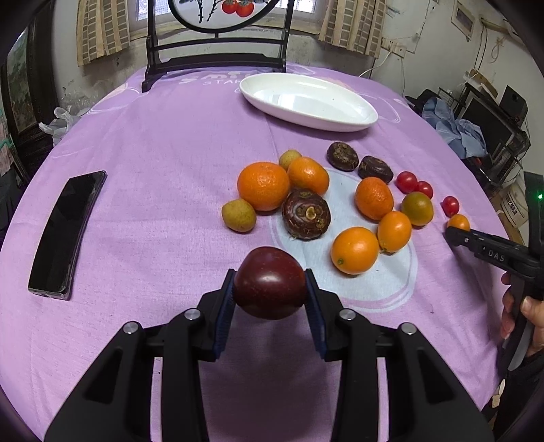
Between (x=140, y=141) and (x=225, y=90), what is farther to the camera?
(x=225, y=90)

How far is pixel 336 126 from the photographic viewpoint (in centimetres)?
25.8

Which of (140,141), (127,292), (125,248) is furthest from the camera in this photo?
(140,141)

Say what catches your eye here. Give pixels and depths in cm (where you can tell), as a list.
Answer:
- dark wooden chair (218, 65): 41.3 cm
- purple tablecloth (163, 177): 20.0 cm
- dark red round fruit (269, 289): 9.6 cm
- black phone (65, 231)
- white oval plate (308, 102): 34.9 cm

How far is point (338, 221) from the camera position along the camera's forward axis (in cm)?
19.4

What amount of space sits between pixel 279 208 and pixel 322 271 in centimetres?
7.0

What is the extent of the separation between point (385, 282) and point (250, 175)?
0.15 meters

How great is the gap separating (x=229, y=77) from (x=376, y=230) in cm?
45.5

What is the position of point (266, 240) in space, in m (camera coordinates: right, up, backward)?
(-0.002, -0.014, -0.173)

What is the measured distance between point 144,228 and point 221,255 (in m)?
0.08

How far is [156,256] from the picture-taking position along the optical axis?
0.497 ft

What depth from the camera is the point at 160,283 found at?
140mm

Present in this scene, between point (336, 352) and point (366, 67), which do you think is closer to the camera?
point (336, 352)

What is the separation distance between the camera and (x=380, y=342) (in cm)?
6.3

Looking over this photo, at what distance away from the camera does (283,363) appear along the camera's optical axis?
0.12 metres

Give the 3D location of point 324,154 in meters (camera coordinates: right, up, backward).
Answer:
(0.073, 0.089, -0.255)

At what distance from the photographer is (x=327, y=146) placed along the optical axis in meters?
0.27

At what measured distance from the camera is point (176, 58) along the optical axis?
379mm
